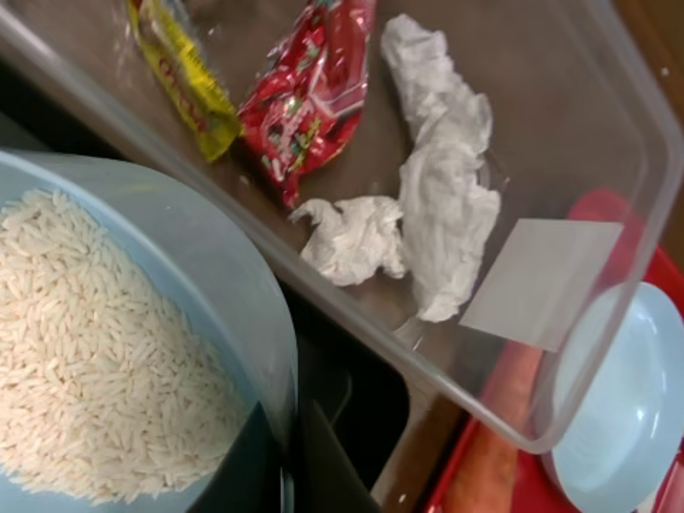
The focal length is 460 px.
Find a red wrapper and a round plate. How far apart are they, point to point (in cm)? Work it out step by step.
Red wrapper: at (301, 109), depth ≈ 23.3 cm
Round plate: at (612, 456), depth ≈ 37.8 cm
Offset in the image plane ≈ 35.4 cm
Depth offset = 37.8 - 23.3 = 14.5 cm
Straight-line distance = √(offset in the image plane² + depth offset²) = √(35.4² + 14.5²) = 38.3 cm
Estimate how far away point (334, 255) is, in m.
0.218
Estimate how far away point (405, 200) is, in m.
0.244
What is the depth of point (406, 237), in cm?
24.9
